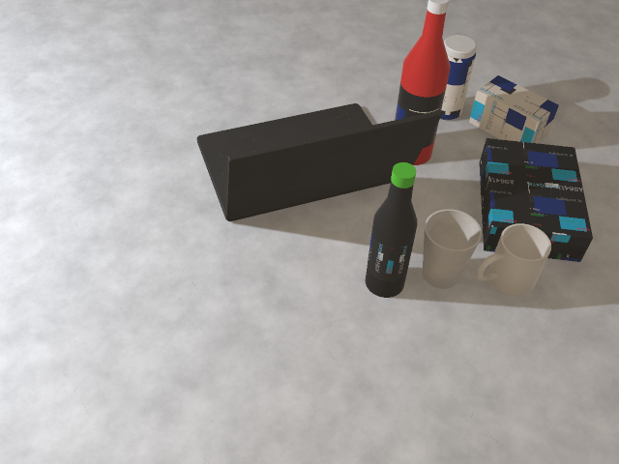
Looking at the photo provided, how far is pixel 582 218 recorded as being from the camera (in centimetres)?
101.5

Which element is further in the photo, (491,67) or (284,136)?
(491,67)

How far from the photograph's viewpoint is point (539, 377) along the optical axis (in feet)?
2.936

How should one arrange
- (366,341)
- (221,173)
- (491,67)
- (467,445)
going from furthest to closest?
1. (491,67)
2. (221,173)
3. (366,341)
4. (467,445)

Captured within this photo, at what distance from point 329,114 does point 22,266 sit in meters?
0.604

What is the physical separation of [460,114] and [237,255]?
1.769 feet

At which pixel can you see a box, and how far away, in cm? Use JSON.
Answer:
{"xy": [534, 195], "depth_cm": 104.7}

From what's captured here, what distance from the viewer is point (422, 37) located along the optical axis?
3.352ft

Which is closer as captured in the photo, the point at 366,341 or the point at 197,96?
the point at 366,341

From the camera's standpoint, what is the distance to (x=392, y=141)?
992mm

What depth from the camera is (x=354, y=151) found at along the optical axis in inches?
38.62

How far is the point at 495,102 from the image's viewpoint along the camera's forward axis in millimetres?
1190

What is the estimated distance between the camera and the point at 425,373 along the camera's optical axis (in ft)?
2.936

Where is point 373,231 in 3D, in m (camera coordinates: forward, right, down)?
(0.902, 0.089, -0.001)

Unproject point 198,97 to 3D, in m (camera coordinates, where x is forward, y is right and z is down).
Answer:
(1.296, -0.219, -0.267)

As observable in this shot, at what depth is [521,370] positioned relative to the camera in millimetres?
901

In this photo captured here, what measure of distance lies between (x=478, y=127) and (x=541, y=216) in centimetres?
29.4

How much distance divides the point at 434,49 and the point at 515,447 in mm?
591
